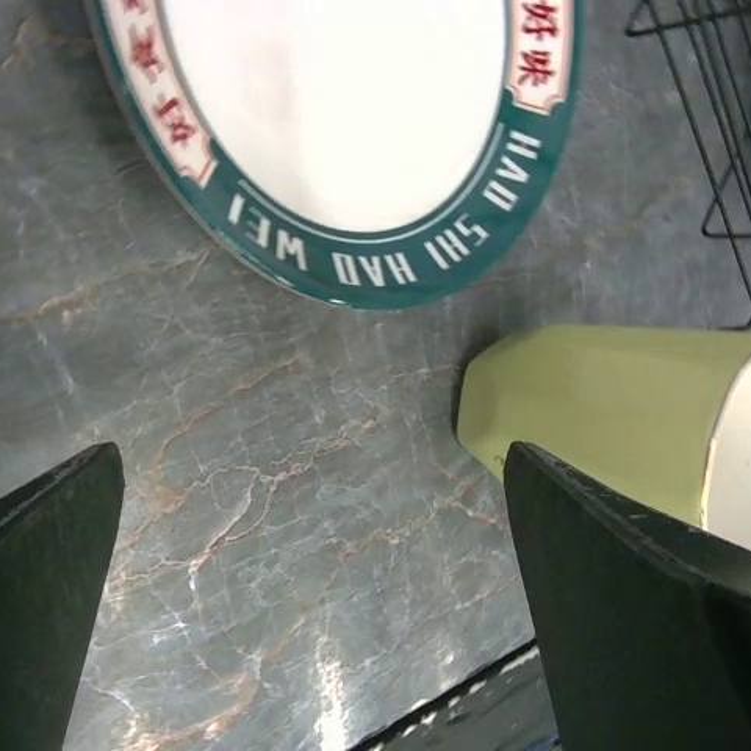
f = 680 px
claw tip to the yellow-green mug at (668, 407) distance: 124 millimetres
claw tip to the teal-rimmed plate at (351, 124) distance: 136 millimetres
